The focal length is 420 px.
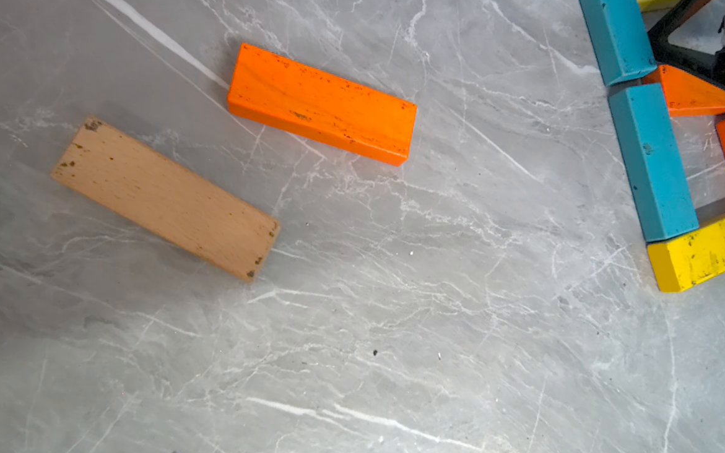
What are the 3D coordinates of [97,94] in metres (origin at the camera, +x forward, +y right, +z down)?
(0.194, -0.118, -0.055)

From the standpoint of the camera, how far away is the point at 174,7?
208 millimetres

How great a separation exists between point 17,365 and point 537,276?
0.248 meters

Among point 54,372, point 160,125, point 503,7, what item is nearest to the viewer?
point 54,372

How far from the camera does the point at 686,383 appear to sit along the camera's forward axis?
24.7cm

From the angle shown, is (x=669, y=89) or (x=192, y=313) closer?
(x=192, y=313)

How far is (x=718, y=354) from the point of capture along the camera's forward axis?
256mm

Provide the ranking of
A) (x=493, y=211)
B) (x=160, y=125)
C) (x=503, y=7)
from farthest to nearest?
(x=503, y=7)
(x=493, y=211)
(x=160, y=125)

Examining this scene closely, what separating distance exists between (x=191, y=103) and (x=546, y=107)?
198 mm

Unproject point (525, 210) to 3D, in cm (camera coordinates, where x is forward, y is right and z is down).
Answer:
(23.6, 9.4, -0.8)

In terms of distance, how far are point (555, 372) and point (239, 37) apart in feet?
0.773

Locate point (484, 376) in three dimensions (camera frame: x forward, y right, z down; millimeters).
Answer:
(216, 65, 75)

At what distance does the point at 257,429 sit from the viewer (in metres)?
0.186

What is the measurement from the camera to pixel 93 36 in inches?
7.77

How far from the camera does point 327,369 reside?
197 millimetres

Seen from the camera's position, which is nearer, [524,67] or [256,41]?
[256,41]

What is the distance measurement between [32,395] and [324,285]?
12.5 cm

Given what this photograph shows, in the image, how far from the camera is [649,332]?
0.245 m

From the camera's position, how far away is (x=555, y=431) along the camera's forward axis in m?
0.221

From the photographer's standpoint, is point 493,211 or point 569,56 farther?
point 569,56

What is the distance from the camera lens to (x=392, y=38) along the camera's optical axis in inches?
9.15

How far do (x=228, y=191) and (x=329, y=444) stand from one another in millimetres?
121

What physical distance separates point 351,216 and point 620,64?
19.1 cm
